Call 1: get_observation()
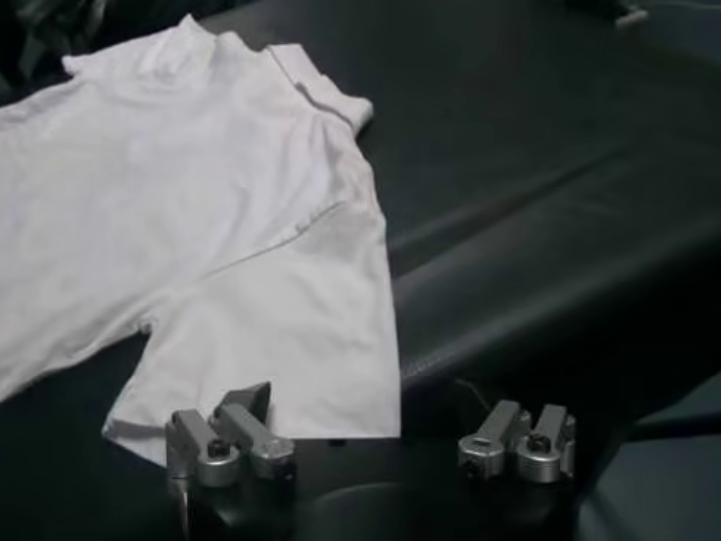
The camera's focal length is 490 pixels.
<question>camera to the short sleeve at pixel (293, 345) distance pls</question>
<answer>10.6 inches.</answer>
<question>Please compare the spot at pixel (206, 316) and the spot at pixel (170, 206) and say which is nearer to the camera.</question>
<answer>The spot at pixel (206, 316).</answer>
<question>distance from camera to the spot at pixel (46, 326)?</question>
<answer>12.3 inches.</answer>
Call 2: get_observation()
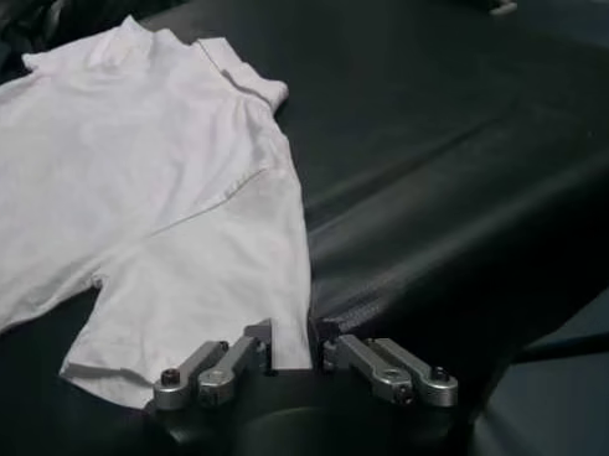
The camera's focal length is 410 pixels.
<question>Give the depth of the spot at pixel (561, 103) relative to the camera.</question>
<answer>12.7 inches.</answer>
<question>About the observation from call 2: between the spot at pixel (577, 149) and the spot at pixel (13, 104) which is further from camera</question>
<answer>The spot at pixel (13, 104).</answer>
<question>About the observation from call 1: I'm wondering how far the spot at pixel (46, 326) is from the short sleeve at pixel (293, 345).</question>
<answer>6.9 inches.</answer>
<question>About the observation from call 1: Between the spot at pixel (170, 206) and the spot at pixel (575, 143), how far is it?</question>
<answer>11.9 inches.</answer>
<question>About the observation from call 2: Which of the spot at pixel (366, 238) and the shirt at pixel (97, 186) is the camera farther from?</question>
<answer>The shirt at pixel (97, 186).</answer>
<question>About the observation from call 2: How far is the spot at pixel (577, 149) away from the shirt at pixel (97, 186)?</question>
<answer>14.3 inches.</answer>
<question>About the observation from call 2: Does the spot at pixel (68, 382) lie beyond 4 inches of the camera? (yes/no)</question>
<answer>Yes.</answer>
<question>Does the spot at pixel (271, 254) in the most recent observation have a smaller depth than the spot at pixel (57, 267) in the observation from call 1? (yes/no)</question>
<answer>Yes.</answer>
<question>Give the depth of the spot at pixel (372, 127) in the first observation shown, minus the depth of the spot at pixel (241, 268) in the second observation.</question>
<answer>5.4 inches.</answer>
